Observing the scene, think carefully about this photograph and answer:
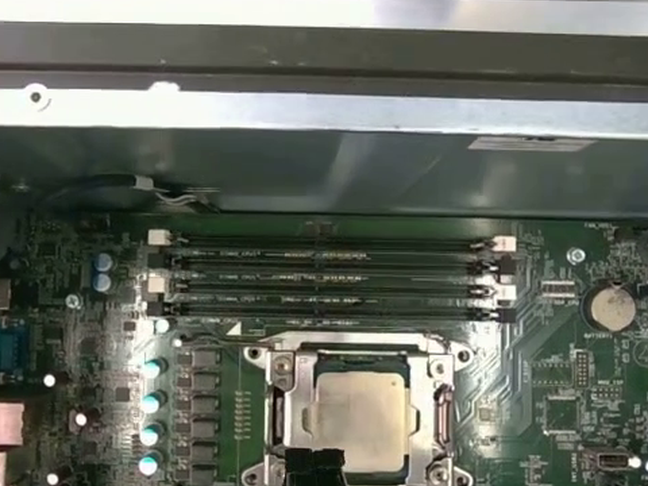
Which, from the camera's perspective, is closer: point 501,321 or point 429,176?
point 429,176

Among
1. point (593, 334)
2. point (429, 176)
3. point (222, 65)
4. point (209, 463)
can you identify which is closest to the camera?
point (222, 65)

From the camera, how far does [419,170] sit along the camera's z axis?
17.5cm

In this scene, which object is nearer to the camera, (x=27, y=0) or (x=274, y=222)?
(x=274, y=222)

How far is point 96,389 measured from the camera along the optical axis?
22.9 cm

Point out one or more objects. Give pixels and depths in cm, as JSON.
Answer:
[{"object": "green board", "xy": [556, 396], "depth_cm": 24.7}, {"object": "cover", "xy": [443, 411], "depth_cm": 23.5}, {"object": "cpu", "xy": [358, 413], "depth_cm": 23.0}]

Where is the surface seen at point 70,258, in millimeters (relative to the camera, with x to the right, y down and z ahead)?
(-114, 7, 234)

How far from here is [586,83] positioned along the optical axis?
101 mm

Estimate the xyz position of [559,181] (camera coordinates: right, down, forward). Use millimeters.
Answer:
(79, -20, 186)

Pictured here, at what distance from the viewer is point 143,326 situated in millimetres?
234

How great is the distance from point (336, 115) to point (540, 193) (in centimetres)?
13.4

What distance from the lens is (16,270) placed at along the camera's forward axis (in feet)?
0.745

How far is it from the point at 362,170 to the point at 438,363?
0.341ft

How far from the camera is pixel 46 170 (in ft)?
0.568

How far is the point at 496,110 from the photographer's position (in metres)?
0.099

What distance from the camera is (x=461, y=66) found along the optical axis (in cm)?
9.8

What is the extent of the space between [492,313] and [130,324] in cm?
15.9

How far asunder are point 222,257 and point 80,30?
15.2 cm
